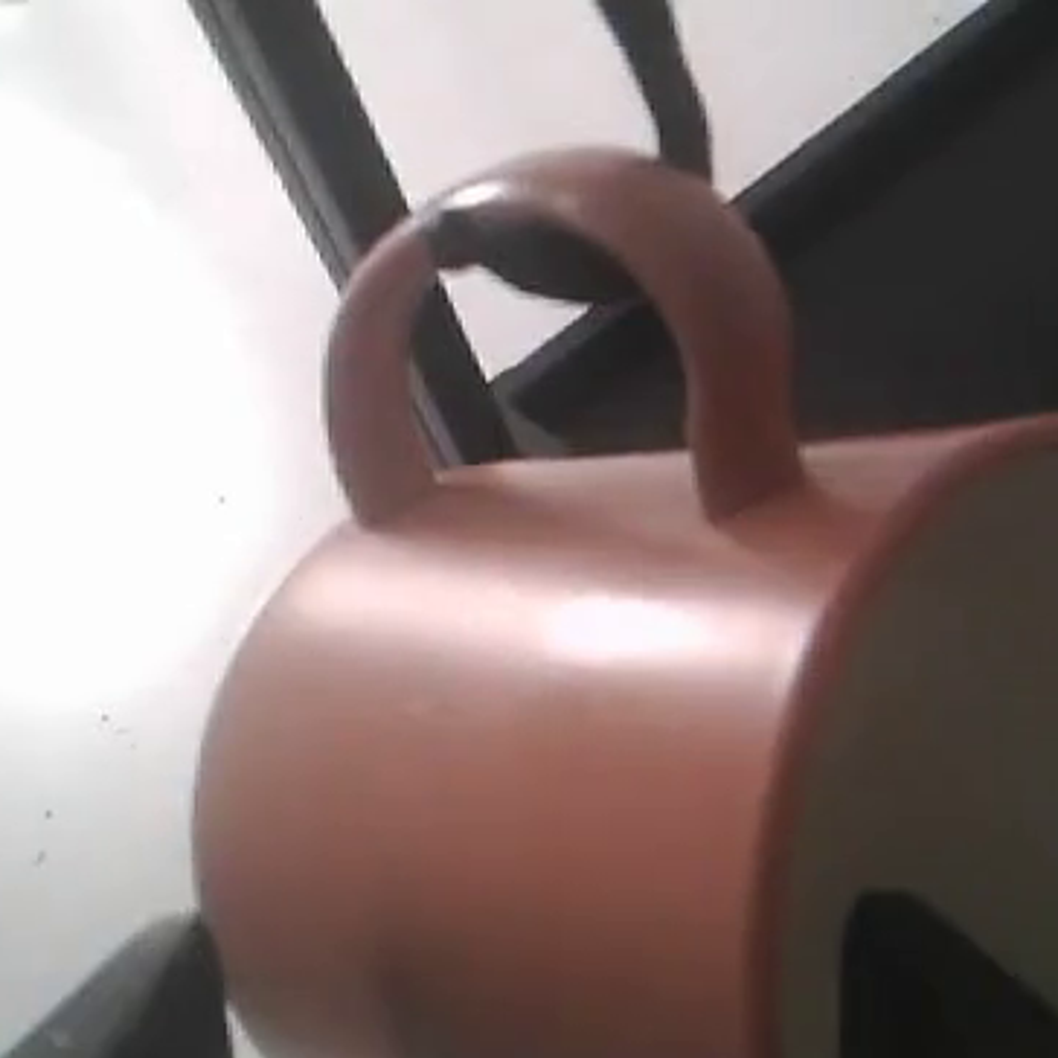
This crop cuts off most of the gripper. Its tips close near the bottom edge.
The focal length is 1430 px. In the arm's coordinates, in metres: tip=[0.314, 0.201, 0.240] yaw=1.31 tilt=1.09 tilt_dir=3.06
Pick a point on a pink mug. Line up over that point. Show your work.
Pink mug: at (504, 844)
Where the gripper would land: (517, 1038)
Offset right in the image ~ 0.004 m
Offset up in the image ~ 0.009 m
Image right, in the arm's axes = (cos(yaw), sin(yaw)) = (cos(1.31), sin(1.31)) = (0.258, 0.966)
Image up, in the arm's axes = (-sin(yaw), cos(yaw)) = (-0.966, 0.258)
Move = offset right * image right + offset up * image up = 0.004 * (0.258, 0.966) + 0.009 * (-0.966, 0.258) = (-0.008, 0.006) m
New position = tip + move = (0.314, 0.201) + (-0.008, 0.006) = (0.306, 0.207) m
Length of the move = sqrt((-0.008)**2 + 0.006**2) = 0.010 m
Lined up already (within 0.02 m)? 0.010 < 0.02, so yes
